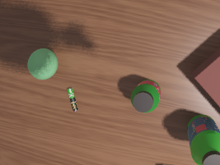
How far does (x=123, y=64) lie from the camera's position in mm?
472

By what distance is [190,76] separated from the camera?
0.45 meters

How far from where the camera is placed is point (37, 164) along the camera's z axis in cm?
54.6

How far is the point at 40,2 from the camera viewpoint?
0.49m

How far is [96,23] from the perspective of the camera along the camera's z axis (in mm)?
474

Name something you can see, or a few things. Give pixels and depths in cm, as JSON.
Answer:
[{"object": "ball", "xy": [43, 64], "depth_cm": 45.0}, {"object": "bottle", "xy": [146, 96], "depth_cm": 37.7}, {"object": "battery", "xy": [72, 99], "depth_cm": 49.3}]

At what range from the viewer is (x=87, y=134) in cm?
50.7

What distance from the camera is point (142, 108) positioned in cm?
38.1
